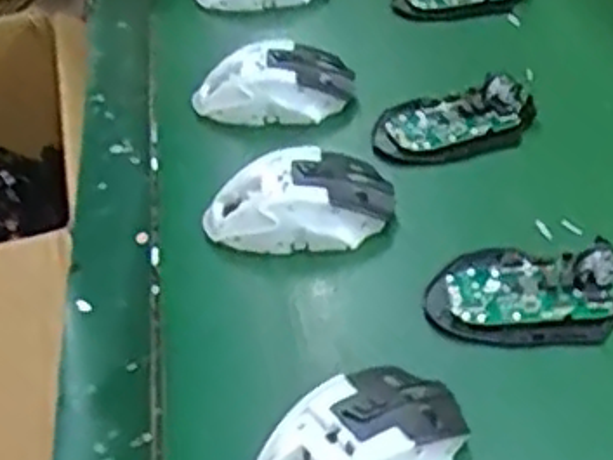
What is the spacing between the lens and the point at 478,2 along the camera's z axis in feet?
2.694

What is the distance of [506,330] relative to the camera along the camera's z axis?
0.532 m

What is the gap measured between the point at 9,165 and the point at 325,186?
1.841ft

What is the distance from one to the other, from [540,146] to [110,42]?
350 mm

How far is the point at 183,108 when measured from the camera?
2.398 ft

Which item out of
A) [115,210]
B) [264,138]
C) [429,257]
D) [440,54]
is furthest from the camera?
[440,54]

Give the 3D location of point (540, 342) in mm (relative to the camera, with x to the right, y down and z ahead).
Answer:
(126, 61, 526)

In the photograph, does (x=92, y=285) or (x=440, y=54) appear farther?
(x=440, y=54)

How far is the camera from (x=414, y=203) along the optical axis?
0.614m

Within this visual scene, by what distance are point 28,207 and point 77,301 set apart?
20.74 inches

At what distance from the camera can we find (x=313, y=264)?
1.968 feet

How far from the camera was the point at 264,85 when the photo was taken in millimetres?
706

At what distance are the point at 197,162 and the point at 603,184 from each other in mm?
277

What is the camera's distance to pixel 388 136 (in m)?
0.669

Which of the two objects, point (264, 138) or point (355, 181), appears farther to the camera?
point (264, 138)

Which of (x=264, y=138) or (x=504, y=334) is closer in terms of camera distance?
(x=504, y=334)

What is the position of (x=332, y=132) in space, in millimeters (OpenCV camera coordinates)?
(19, -69, 699)

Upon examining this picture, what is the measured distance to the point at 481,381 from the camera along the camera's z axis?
0.511 meters

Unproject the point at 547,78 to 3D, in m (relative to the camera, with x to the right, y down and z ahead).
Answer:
(0.181, -0.113, 0.728)

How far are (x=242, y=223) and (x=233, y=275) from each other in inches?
1.27

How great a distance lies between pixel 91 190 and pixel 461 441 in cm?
32.1

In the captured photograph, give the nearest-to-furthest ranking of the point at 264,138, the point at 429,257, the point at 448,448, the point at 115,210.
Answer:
the point at 448,448 < the point at 429,257 < the point at 115,210 < the point at 264,138

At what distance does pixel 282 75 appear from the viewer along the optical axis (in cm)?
71.1
